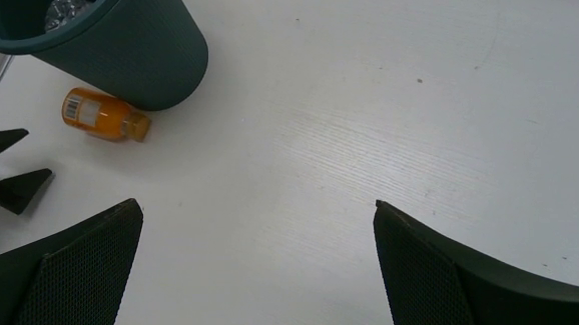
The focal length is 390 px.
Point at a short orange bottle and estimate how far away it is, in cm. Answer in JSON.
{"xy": [106, 117], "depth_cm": 57.5}
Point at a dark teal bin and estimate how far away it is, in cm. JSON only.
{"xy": [137, 47], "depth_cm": 45.9}
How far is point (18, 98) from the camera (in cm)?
70.9
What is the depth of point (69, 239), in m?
0.102
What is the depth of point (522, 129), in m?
0.481
